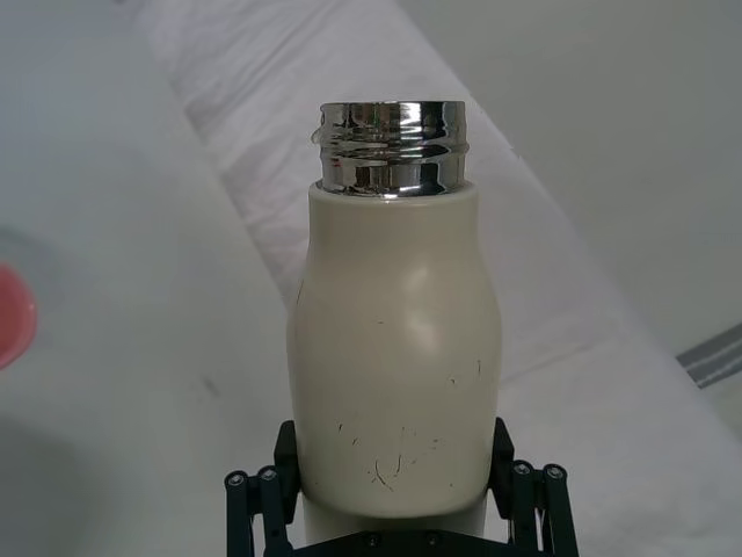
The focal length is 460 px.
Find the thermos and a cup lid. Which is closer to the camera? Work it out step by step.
Thermos: at (394, 361), depth: about 12.3 cm
Cup lid: at (11, 316), depth: about 20.2 cm
Compare the depths: 12.3 < 20.2
Closer: thermos
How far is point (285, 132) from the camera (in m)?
0.633
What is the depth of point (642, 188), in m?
0.670
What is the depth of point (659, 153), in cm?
66.3
